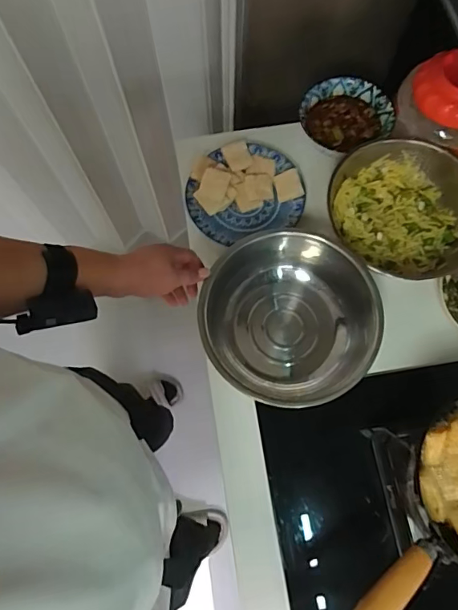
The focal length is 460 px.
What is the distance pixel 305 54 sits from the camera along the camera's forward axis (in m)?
1.115

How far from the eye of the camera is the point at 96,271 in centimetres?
57.3

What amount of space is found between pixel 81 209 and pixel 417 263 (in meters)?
0.968

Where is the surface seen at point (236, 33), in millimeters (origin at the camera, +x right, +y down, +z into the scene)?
(18, -672, 1088)

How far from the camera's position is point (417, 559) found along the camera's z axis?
1.622ft

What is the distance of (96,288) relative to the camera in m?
0.587

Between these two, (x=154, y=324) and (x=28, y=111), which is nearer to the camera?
(x=28, y=111)

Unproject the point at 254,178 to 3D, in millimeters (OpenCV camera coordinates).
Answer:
(45, -225, 793)

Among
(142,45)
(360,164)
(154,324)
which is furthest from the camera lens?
(154,324)

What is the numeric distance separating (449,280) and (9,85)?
3.304 ft

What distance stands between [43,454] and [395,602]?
1.227ft

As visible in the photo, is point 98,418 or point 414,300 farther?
point 414,300

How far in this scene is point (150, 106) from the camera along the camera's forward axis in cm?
108.0

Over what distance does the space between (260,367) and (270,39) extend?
83.9 cm

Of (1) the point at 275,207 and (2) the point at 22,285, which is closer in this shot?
(2) the point at 22,285

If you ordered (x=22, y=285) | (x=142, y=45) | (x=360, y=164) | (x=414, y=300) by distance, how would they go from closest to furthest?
(x=22, y=285) → (x=414, y=300) → (x=360, y=164) → (x=142, y=45)

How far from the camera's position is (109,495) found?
0.385m

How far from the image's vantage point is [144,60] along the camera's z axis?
96.5 cm

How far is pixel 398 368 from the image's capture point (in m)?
0.730

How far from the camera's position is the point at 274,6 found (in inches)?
40.55

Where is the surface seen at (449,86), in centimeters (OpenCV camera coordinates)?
(34.9, -34.7, 70.0)

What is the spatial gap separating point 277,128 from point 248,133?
0.189 ft

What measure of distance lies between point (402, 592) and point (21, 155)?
120.6 cm
